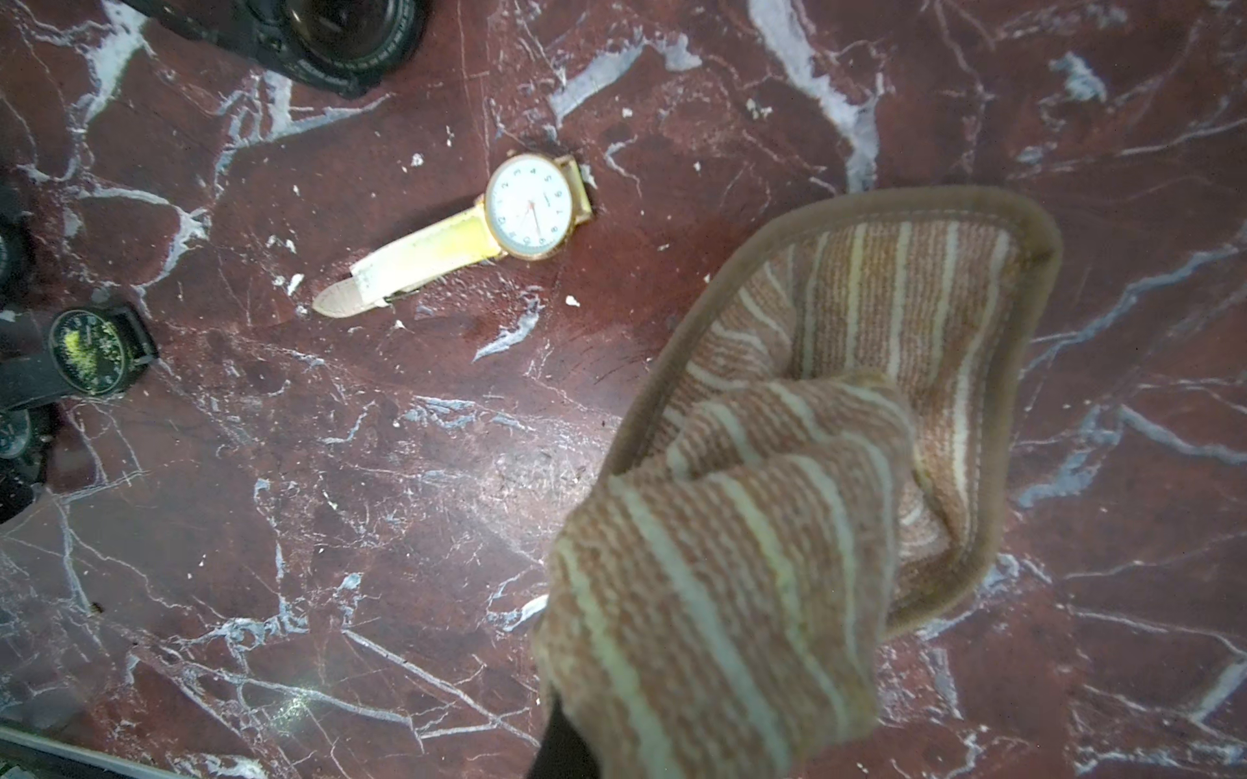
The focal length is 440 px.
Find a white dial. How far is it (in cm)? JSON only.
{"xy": [530, 190], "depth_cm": 14.6}
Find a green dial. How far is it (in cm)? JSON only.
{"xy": [93, 377], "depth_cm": 20.9}
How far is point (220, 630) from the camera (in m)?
0.258
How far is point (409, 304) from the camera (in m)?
0.178
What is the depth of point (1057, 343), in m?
0.131
